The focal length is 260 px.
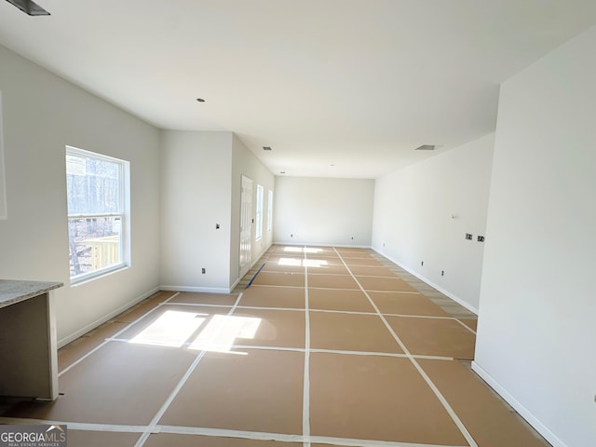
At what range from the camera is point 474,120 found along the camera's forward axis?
11.0 ft

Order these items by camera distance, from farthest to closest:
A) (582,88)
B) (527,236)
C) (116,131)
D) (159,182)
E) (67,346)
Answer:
(159,182), (116,131), (67,346), (527,236), (582,88)

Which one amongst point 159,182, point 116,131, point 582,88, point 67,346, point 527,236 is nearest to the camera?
point 582,88

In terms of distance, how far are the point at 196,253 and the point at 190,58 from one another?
3.13 meters

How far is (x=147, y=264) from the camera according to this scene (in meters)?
4.16

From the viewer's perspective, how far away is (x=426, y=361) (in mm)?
2732

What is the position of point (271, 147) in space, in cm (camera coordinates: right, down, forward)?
(-55, -157, 533)

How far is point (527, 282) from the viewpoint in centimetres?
202

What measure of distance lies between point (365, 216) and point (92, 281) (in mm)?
8935

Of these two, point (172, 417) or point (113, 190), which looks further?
point (113, 190)

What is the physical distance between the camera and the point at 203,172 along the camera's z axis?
434 centimetres

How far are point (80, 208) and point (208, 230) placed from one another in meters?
1.76

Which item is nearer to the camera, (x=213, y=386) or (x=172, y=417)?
(x=172, y=417)

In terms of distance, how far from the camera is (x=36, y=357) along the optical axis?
1.92 meters

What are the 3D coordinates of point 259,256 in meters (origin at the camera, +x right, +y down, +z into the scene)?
(-1.13, 0.97, 7.56)

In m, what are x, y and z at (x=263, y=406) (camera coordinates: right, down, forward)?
(-0.27, 1.43, 2.01)

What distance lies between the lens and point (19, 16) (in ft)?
5.57

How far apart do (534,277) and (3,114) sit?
14.3 ft

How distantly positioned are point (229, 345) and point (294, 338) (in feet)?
2.47

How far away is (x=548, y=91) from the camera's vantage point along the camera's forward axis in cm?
192

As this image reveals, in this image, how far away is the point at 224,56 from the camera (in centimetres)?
207

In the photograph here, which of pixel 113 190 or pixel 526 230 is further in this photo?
pixel 113 190

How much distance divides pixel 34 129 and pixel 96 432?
8.27 ft
